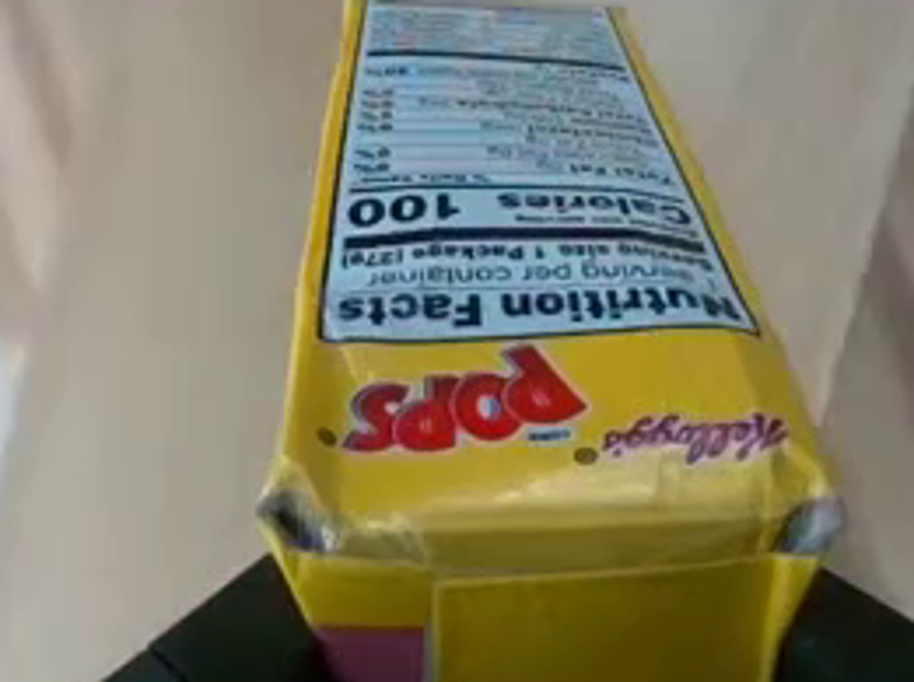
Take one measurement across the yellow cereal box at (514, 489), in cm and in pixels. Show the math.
Real size ≈ 3.7 cm
Edges: (264, 489), (831, 489)
Apparent size = 831 - 264 = 567 px
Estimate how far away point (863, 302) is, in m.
0.374
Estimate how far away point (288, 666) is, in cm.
7.2
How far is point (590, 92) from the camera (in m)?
0.123
